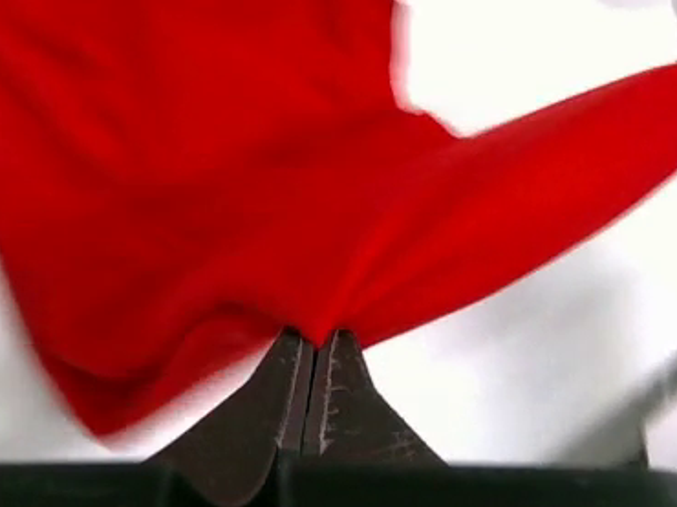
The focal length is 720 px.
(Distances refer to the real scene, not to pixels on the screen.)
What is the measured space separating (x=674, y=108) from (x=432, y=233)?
0.150 m

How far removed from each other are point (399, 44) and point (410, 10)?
0.080 ft

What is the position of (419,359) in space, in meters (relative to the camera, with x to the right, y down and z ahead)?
(0.048, 0.062, 0.420)

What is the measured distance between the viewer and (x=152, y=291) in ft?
0.905

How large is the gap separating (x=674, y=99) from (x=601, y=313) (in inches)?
12.83

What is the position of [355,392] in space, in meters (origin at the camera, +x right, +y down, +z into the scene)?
(0.003, 0.020, 0.104)

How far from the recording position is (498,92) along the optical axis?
461 millimetres

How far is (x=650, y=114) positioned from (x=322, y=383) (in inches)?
8.19

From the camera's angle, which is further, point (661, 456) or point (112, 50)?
point (661, 456)

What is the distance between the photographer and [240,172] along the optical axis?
32.2 cm

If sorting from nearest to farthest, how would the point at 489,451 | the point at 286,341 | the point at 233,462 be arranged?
the point at 233,462 < the point at 286,341 < the point at 489,451

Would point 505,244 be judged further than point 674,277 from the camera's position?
No

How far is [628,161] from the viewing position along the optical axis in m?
0.248

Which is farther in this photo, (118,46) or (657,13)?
(657,13)

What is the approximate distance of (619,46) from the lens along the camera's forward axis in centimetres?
57.2

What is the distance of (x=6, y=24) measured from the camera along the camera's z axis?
0.834 feet

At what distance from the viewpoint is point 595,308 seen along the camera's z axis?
1.864 feet

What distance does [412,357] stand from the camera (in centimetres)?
41.5

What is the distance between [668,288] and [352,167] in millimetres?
444

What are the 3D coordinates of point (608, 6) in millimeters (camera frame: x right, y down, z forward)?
(210, -192, 556)

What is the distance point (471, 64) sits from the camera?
1.442ft

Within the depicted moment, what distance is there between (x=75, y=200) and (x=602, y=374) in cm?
45.7

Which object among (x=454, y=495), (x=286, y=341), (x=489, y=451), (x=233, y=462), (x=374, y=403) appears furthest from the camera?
(x=489, y=451)
